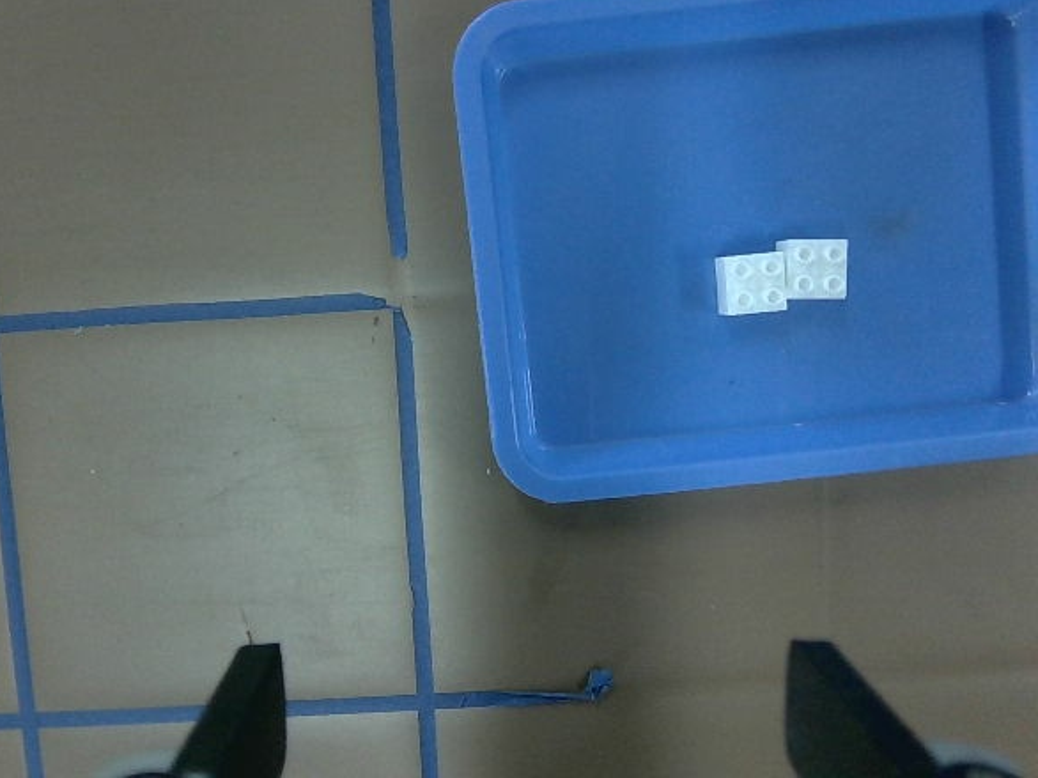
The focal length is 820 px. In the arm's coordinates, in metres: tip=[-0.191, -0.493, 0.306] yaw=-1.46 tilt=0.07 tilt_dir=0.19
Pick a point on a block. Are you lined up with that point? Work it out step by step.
Block: at (748, 280)
Spot straight below the gripper: (506, 437)
Gap right in the image ≈ 0.133 m
Gap up in the image ≈ 0.082 m
Image right, in the arm's axes = (cos(yaw), sin(yaw)) = (cos(-1.46), sin(-1.46)) = (0.111, -0.994)
Image up, in the arm's axes = (-sin(yaw), cos(yaw)) = (0.994, 0.111)
Move = gap right · image right + gap up · image up = 0.133 · (0.111, -0.994) + 0.082 · (0.994, 0.111) = (0.096, -0.123) m
New position = tip + move = (-0.191, -0.493) + (0.096, -0.123) = (-0.095, -0.616) m
Distance to move = √(0.096² + (-0.123)²) = 0.156 m
Lined up (within 0.02 m)? 0.156 ≥ 0.02, so no
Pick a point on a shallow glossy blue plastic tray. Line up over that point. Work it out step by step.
Shallow glossy blue plastic tray: at (658, 130)
Spot straight below the gripper: (506, 437)
Gap right in the image ≈ 0.088 m
Gap up in the image ≈ 0.167 m
Image right, in the arm's axes = (cos(yaw), sin(yaw)) = (cos(-1.46), sin(-1.46)) = (0.111, -0.994)
Image up, in the arm's axes = (-sin(yaw), cos(yaw)) = (0.994, 0.111)
Move = gap right · image right + gap up · image up = 0.088 · (0.111, -0.994) + 0.167 · (0.994, 0.111) = (0.176, -0.069) m
New position = tip + move = (-0.191, -0.493) + (0.176, -0.069) = (-0.015, -0.562) m
Distance to move = √(0.176² + (-0.069)²) = 0.189 m
Lined up to begin with (within 0.02 m)? 0.189 ≥ 0.02, so no
